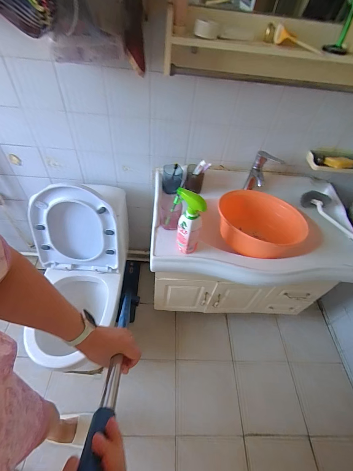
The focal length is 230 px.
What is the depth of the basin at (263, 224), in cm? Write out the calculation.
Edges: (219, 225), (308, 225)
Actual size: about 34.9 cm
Size in pixels = 308 - 219 = 89 px
Depth = focal length * actual size / size in pixels = 230 * 34.9 / 89 = 90.2 cm
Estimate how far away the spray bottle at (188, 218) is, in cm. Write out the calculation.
Edges: (196, 193), (180, 251)
Actual size: about 19.0 cm
Size in pixels = sqrt((196 - 180)^2 + (251 - 193)^2) = 60 px
Depth = focal length * actual size / size in pixels = 230 * 19.0 / 60 = 72.8 cm
